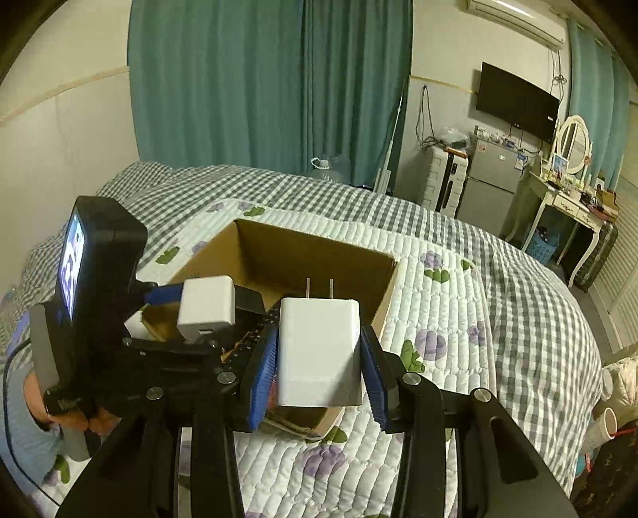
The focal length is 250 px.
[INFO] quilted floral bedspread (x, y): <459, 319>
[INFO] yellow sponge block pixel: Not in this picture
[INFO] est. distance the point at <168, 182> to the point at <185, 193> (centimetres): 9.8
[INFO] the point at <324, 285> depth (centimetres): 32.4
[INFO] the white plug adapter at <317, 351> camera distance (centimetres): 10.2
